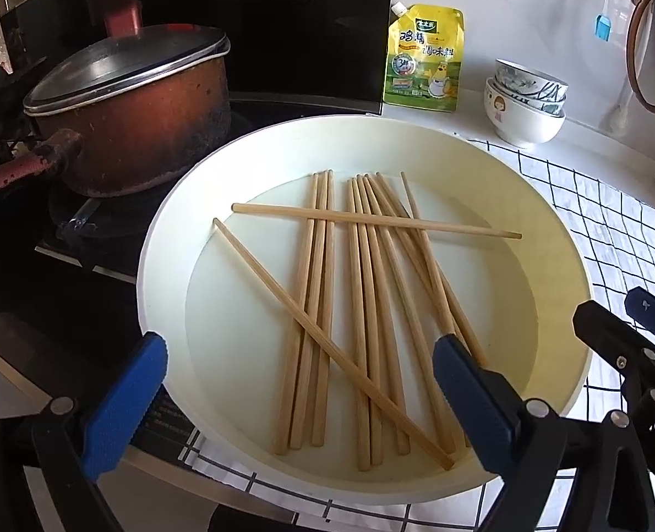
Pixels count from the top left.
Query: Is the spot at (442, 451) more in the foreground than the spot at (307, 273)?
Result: yes
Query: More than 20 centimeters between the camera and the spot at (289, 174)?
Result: yes
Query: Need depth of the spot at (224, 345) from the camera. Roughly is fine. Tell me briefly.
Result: Around 20 centimeters.
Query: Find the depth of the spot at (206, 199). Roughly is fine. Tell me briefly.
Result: The camera is 24 centimeters from the spot at (206, 199).
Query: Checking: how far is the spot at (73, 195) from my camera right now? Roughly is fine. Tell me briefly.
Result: 24 centimeters, roughly.
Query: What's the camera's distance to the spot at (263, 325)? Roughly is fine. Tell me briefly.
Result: I'd say 21 centimeters.
